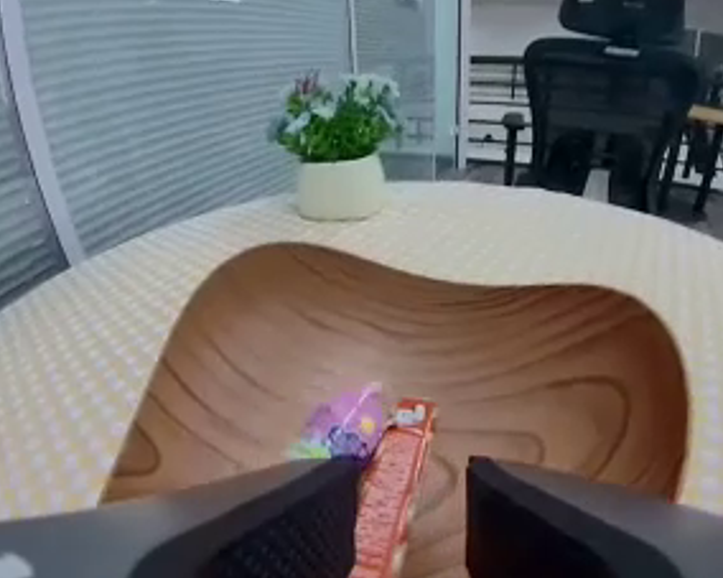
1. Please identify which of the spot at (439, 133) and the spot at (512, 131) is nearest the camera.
spot at (512, 131)
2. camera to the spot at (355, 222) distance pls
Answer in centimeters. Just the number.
49.6
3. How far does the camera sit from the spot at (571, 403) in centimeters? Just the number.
17.0
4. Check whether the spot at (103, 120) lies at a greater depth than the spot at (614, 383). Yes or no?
yes
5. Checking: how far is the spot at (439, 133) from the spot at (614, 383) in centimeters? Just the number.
265.0
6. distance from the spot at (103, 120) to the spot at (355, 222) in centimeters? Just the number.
50.0
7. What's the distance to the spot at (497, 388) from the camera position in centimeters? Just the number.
20.4
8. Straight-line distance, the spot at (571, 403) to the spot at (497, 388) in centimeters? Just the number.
4.4
